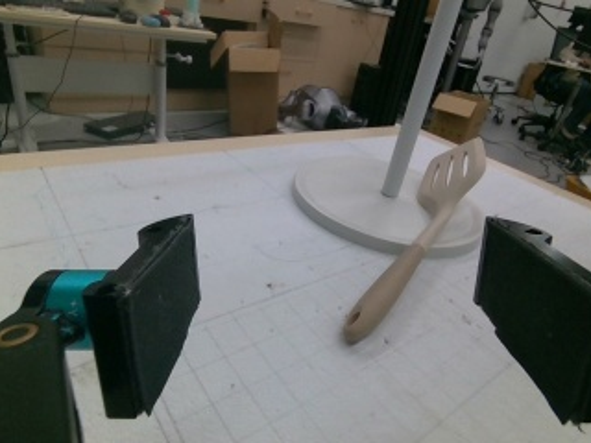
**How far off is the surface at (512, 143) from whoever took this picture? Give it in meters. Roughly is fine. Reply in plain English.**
From the lens, the surface at (512, 143) is about 3.37 m away.

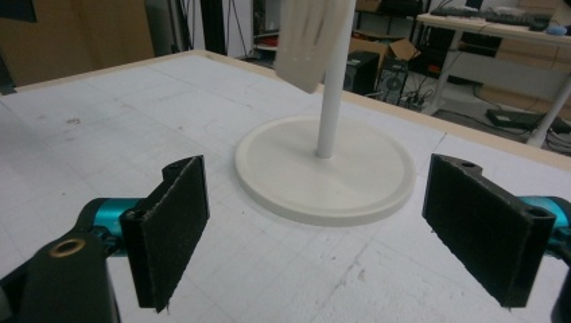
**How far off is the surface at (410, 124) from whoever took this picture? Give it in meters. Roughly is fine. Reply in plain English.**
From the lens, the surface at (410, 124) is about 0.44 m away.

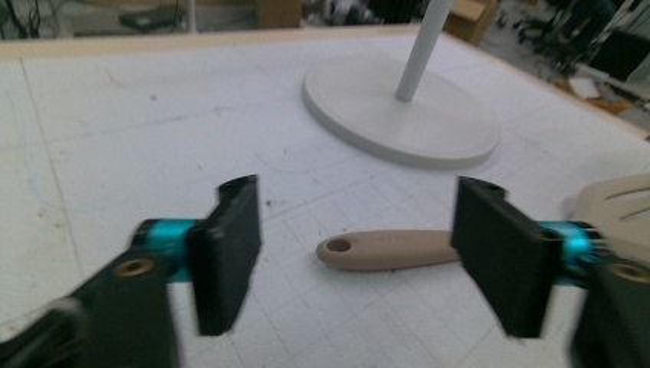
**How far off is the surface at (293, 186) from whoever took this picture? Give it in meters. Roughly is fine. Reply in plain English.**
From the lens, the surface at (293, 186) is about 0.24 m away.

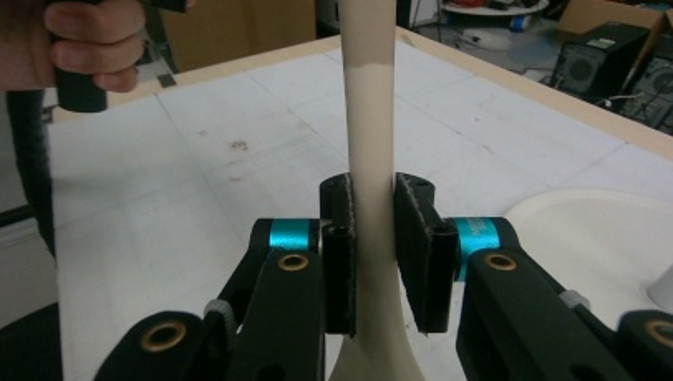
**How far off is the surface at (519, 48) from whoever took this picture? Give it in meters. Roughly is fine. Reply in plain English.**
From the lens, the surface at (519, 48) is about 2.34 m away.

